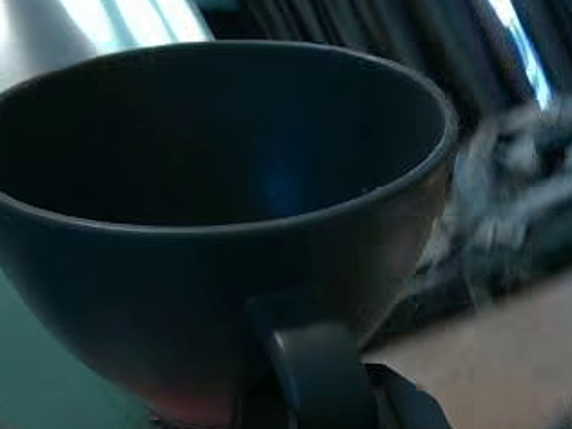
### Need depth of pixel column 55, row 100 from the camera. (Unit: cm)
Maybe 15.6 centimetres.

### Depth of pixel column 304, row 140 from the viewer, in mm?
181 millimetres or so.

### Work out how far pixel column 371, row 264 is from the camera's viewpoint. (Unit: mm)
That's 113 millimetres.

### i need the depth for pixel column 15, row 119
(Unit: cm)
14.5 centimetres.

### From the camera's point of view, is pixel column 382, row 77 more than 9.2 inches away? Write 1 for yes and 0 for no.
0

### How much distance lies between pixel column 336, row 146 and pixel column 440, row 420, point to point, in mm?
My estimate is 98 millimetres.

